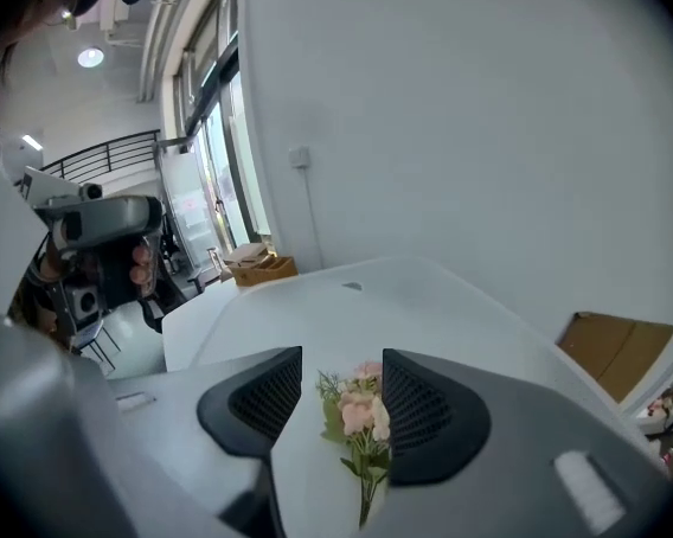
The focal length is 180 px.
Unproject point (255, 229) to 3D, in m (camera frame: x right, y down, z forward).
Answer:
(-0.909, -0.438, 1.894)

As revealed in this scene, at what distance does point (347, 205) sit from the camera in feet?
2.240

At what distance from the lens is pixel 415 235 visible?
568 millimetres

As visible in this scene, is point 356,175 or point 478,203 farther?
point 356,175

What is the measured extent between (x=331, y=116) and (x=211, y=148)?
234.2 cm

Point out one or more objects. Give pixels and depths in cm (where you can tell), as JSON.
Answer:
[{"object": "flowers", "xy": [359, 418]}, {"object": "wicker basket", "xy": [251, 270], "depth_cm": 70.9}]

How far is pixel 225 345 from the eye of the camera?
1.541 feet

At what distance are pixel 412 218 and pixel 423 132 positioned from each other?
0.270m

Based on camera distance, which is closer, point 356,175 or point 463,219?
point 463,219

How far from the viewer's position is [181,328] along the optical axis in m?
0.545

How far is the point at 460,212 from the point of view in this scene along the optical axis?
447mm

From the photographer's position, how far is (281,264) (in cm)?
75.7

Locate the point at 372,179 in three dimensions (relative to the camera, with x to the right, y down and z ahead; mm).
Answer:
(124, -310, 572)

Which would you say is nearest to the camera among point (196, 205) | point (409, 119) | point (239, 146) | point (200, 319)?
point (409, 119)

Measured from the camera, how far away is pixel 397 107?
40.8 cm

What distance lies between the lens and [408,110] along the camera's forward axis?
1.302 feet

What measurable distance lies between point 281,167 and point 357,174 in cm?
44.1

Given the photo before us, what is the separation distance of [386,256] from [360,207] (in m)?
0.211
